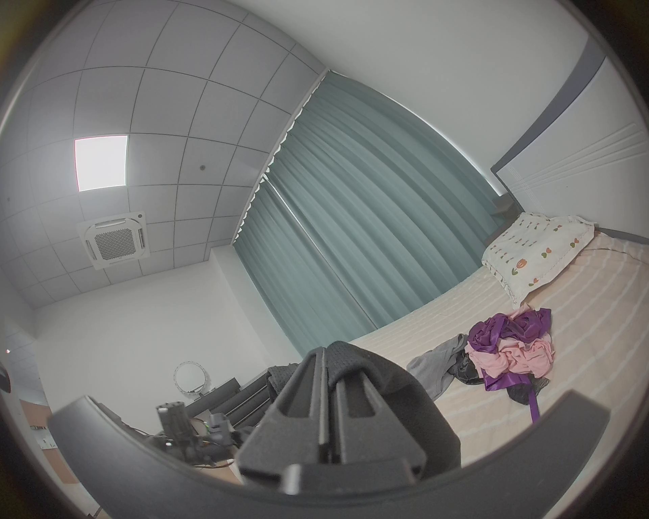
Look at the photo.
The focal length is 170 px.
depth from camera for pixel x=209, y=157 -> 1.64 m
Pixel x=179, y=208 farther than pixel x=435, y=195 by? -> 0.60 m
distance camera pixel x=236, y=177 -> 2.16 m
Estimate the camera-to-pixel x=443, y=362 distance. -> 0.44 m
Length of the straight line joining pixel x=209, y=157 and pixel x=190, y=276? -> 2.23 m
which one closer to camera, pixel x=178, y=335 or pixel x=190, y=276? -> Pixel x=178, y=335
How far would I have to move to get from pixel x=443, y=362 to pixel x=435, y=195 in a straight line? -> 1.34 m
